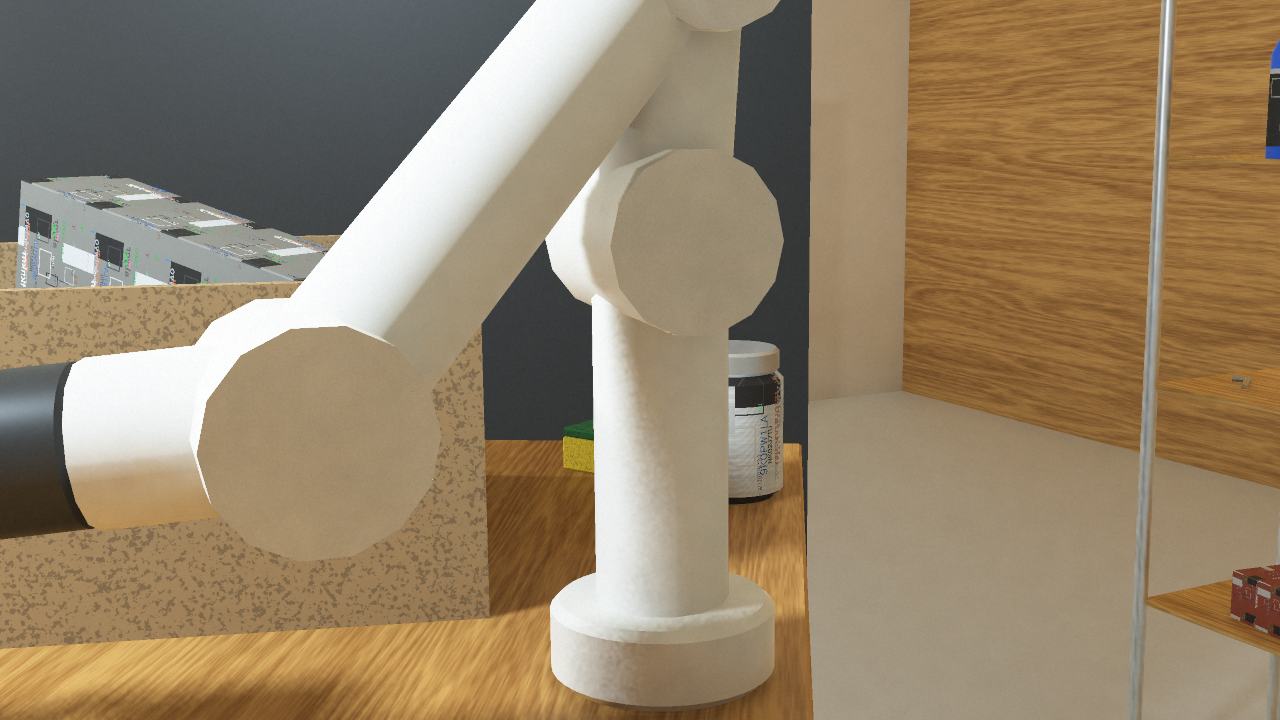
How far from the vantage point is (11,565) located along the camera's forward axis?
0.676 m

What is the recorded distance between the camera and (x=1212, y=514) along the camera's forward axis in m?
3.572

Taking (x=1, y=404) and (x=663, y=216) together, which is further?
(x=663, y=216)

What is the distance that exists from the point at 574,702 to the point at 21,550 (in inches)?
10.87

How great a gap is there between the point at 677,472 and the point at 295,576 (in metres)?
0.214

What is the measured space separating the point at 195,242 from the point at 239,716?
0.245 meters

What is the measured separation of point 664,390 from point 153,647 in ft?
0.930

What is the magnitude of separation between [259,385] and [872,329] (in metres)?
4.797

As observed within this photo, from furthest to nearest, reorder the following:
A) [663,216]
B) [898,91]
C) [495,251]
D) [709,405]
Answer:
[898,91]
[709,405]
[663,216]
[495,251]

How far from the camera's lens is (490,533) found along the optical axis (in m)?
0.864

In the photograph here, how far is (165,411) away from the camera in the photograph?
46.0 centimetres

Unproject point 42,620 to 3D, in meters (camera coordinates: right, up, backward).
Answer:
(-0.283, -0.124, -0.682)

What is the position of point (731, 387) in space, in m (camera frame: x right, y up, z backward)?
(0.058, -0.017, -0.906)

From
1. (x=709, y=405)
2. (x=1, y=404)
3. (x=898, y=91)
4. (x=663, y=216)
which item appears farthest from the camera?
(x=898, y=91)

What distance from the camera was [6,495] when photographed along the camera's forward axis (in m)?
0.459

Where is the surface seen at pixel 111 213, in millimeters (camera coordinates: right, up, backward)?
(-275, 76, -748)

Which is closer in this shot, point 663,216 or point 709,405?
point 663,216

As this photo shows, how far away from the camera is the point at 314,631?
700 millimetres

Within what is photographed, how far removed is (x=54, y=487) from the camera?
46.0 cm

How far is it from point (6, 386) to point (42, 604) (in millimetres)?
252

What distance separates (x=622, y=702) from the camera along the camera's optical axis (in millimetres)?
599

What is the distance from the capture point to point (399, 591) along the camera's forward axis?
0.707 metres

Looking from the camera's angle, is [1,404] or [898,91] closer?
[1,404]
